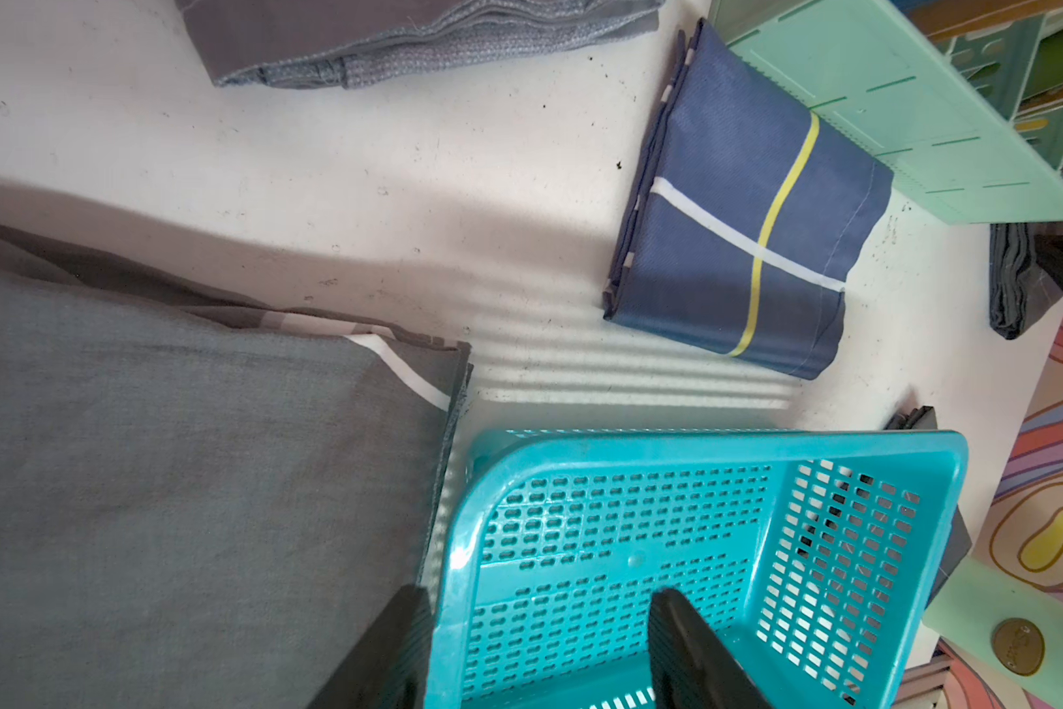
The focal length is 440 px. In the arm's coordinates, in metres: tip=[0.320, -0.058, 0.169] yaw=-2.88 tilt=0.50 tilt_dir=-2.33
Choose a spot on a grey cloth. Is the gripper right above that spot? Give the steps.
Grey cloth: pixel (146, 489)
Where the gripper would land: (467, 495)
Error right in the image: about -0.107 m
Error up in the image: about -0.010 m
Image right, in the arm's axes = (cos(yaw), sin(yaw)) = (cos(-2.88), sin(-2.88)) = (-0.966, -0.259)
Image up, in the arm's axes = (-sin(yaw), cos(yaw)) = (0.259, -0.966)
Move = error right * image right + error up * image up = -0.107 * (-0.966, -0.259) + (-0.010) * (0.259, -0.966) = (0.101, 0.037) m
New position = tip + move = (0.320, -0.058) + (0.101, 0.037) = (0.421, -0.021) m
Distance to move = sqrt(0.101^2 + 0.037^2) = 0.108 m
Lined up (within 0.02 m)? 0.108 >= 0.02, so no
